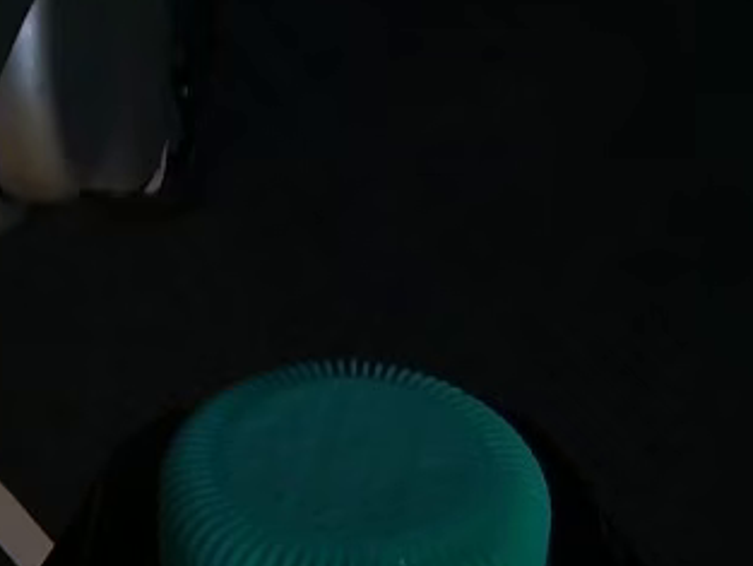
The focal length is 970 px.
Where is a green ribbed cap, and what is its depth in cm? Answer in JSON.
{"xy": [354, 516], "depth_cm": 6.5}
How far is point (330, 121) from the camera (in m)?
0.58
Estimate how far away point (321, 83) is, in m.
0.57
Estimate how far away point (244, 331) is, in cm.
61.3
